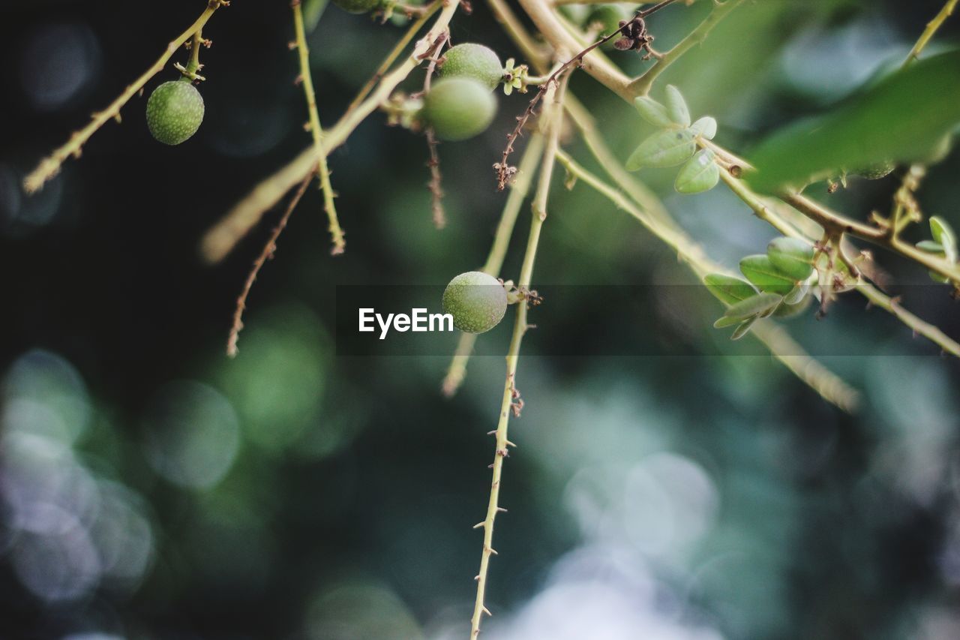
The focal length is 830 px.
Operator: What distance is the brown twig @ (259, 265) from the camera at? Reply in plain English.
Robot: About 16 centimetres.
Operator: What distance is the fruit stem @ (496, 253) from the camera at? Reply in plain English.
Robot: About 21 centimetres.
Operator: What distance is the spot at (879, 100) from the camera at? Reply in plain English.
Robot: About 11 centimetres.
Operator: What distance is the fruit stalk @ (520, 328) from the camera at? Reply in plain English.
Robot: About 15 centimetres.
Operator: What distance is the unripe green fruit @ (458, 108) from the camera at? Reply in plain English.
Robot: About 13 centimetres.
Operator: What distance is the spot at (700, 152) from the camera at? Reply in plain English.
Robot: About 14 centimetres.
